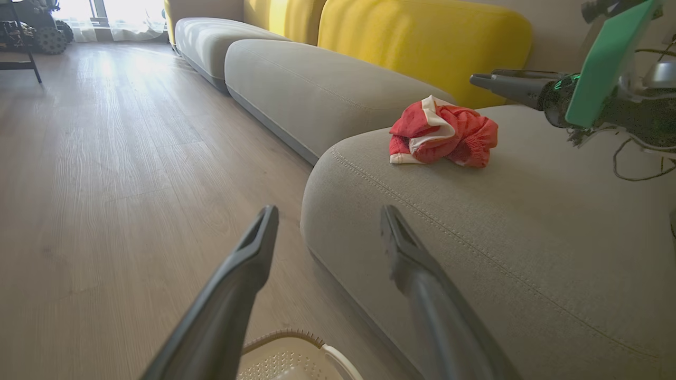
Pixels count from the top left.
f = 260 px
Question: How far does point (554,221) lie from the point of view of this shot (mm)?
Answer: 340 millimeters

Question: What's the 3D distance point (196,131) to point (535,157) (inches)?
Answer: 50.0 inches

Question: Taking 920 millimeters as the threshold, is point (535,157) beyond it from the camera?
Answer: no

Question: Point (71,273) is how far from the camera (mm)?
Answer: 552 millimeters

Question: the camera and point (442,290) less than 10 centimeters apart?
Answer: yes

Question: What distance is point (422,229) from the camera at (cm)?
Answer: 35.4 centimeters

